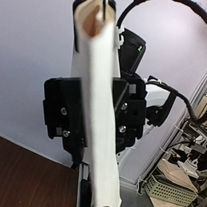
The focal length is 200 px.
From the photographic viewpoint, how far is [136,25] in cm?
66.4

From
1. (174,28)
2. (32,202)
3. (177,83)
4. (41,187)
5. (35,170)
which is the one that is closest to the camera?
(32,202)

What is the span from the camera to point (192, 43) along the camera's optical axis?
0.691 metres

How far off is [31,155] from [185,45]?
0.721 meters

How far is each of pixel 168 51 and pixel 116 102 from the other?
2.067 feet

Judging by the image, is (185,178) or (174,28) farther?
(185,178)

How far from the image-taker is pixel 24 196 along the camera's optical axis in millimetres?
484

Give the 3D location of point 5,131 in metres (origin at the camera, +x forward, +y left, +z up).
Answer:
(0.735, 0.407, -0.115)

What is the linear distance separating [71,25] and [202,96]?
1.907 feet

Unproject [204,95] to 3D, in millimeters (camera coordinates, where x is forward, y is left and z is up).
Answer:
(743, -421, 38)

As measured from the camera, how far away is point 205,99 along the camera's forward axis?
747 mm

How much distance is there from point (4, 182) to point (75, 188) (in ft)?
0.815

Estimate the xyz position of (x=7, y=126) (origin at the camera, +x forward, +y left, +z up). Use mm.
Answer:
(730, 394, -92)

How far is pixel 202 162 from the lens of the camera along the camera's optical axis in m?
2.023

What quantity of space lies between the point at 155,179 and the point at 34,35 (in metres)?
0.758

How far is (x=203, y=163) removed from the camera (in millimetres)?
2009

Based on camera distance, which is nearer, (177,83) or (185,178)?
(177,83)

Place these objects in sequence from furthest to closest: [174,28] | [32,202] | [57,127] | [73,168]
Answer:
[73,168] > [174,28] > [32,202] > [57,127]

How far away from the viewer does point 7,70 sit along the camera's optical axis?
26.60 inches

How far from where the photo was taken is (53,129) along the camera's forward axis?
0.197m

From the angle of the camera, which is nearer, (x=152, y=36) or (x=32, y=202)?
(x=32, y=202)

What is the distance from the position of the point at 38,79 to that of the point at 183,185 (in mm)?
760

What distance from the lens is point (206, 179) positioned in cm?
175.0
